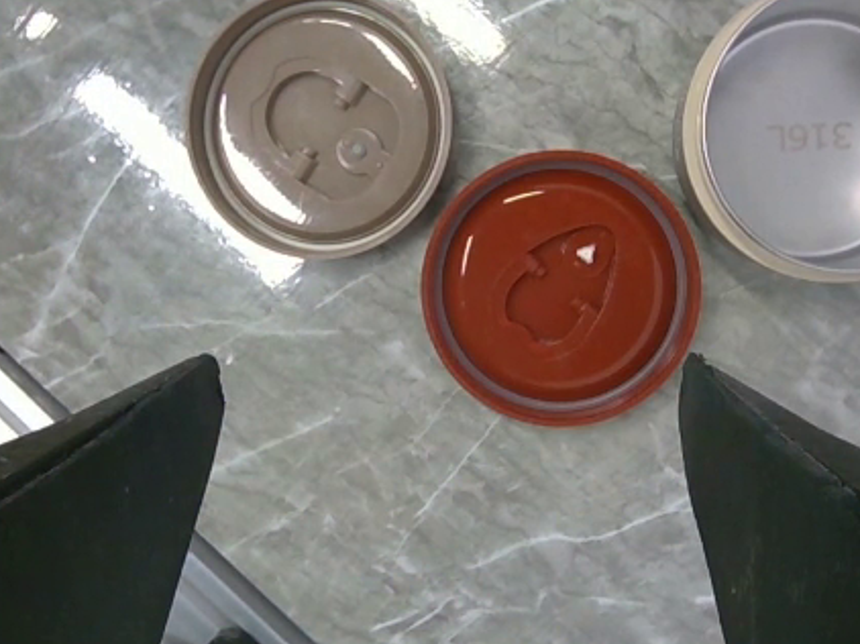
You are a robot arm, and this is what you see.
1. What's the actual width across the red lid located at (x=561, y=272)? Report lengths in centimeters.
roughly 11.8cm
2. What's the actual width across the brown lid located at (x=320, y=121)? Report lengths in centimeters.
roughly 11.7cm
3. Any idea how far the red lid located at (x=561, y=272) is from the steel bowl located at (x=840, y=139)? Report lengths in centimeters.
Close to 13.0cm.
